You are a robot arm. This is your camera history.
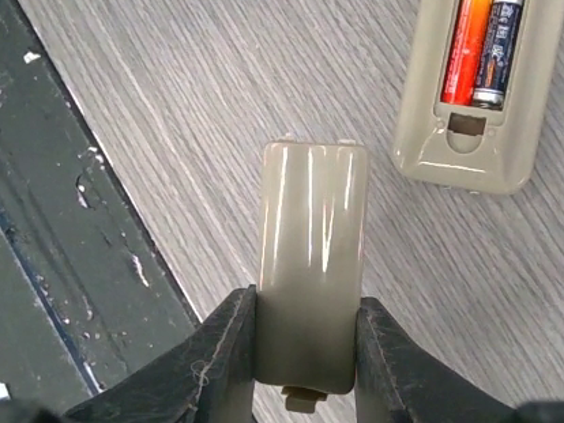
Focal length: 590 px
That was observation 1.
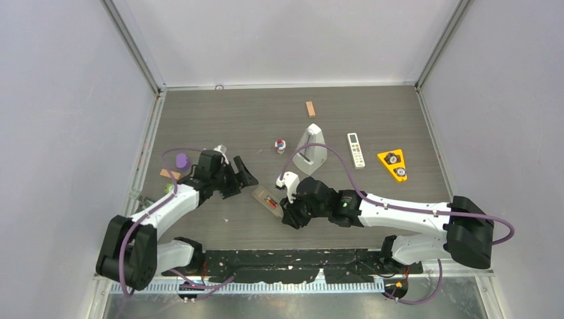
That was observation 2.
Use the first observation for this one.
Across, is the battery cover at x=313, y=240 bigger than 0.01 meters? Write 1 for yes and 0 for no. 1
